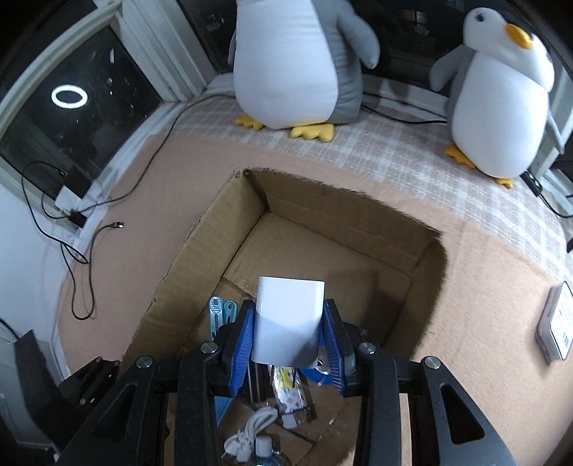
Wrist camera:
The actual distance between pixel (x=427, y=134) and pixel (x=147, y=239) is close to 403 millimetres.
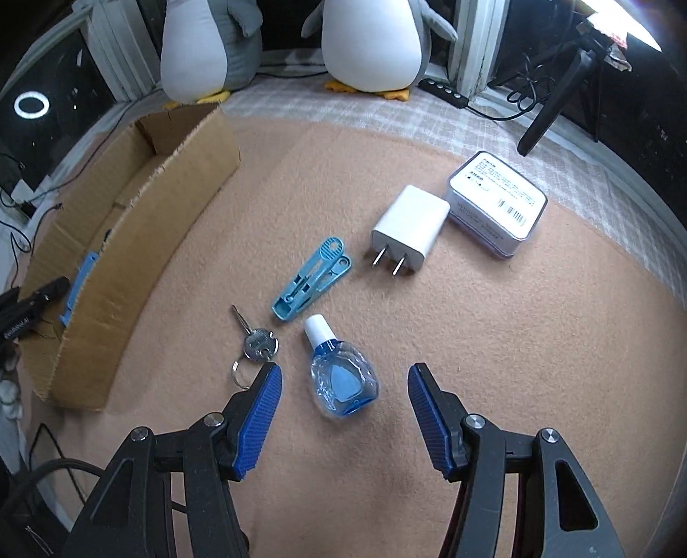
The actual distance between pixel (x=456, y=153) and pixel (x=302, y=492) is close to 290 millimetres.
